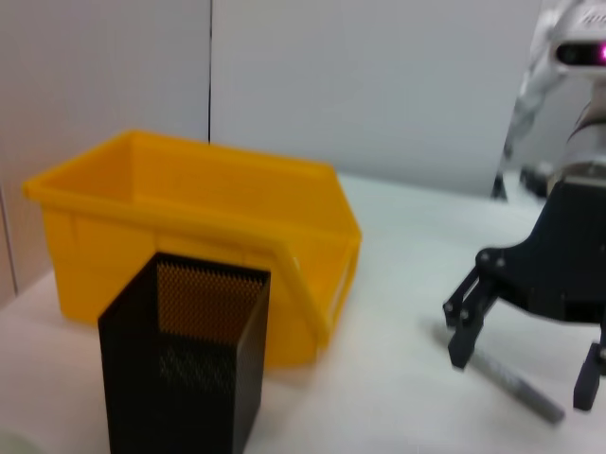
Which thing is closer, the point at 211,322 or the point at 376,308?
the point at 211,322

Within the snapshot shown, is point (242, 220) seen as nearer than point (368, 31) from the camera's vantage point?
Yes

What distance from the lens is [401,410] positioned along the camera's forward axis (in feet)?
1.311

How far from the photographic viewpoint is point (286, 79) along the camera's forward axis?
2.522 feet

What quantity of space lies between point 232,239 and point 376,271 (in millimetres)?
235

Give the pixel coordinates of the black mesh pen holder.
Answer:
(181, 351)

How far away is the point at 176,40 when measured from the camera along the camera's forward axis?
67.1 centimetres

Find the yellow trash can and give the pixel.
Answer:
(190, 209)

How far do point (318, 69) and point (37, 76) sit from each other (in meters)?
0.392

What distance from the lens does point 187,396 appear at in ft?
0.977

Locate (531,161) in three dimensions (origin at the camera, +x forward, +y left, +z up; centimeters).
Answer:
(253.2, -102.4, 29.8)

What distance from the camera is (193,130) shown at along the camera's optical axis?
76.8cm

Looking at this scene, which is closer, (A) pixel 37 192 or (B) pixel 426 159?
(A) pixel 37 192

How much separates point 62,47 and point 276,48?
0.335 metres

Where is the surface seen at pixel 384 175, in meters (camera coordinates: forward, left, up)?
(0.802, -0.123, 0.075)

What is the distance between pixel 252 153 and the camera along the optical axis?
0.481 meters

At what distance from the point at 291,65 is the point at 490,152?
287 mm

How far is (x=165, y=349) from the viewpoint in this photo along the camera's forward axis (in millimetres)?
285

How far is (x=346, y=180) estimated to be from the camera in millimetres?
770
